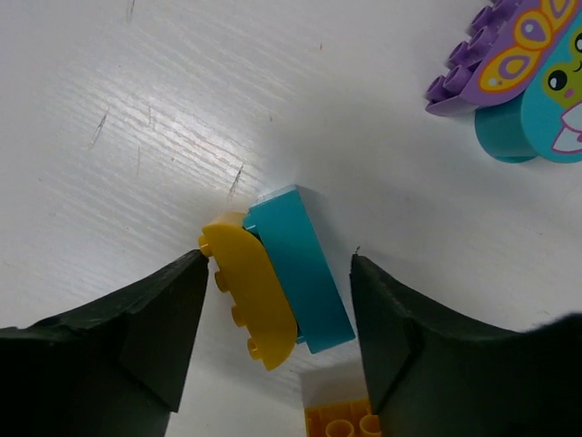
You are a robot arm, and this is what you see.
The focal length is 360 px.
(1) How far off is the orange brick at (x=342, y=419) from whoever took this picture? Answer in metres. Reply in plain English.
Solution: From where the picture was taken, the orange brick at (x=342, y=419) is about 0.171 meters away.
(2) Depth reading at the spot at pixel (x=150, y=155)? Answer in metres. Reply in plain English.
Solution: From the lens, the spot at pixel (x=150, y=155) is about 0.160 meters away.
(3) Which is at a greater distance from the camera, the spot at pixel (x=559, y=396) or the spot at pixel (x=105, y=247)? Reply in plain English.
Solution: For the spot at pixel (x=559, y=396) versus the spot at pixel (x=105, y=247), the deeper object is the spot at pixel (x=105, y=247).
(4) The spot at pixel (x=443, y=309) vs the spot at pixel (x=377, y=35), which is nearer the lens? Reply in plain English.
Solution: In the depth comparison of the spot at pixel (x=443, y=309) and the spot at pixel (x=377, y=35), the closer one is the spot at pixel (x=443, y=309).
(5) Which of the spot at pixel (x=138, y=297) or the spot at pixel (x=247, y=336) is the shorter distance from the camera? Reply in plain English.
Solution: Between the spot at pixel (x=247, y=336) and the spot at pixel (x=138, y=297), the nearer to the camera turns out to be the spot at pixel (x=138, y=297).
(6) For the log: distance between the spot at pixel (x=377, y=35) and the orange brick at (x=342, y=419)? Answer in metres. Reply in plain English.
Solution: A string stretched from the spot at pixel (x=377, y=35) to the orange brick at (x=342, y=419) would measure 0.177 meters.
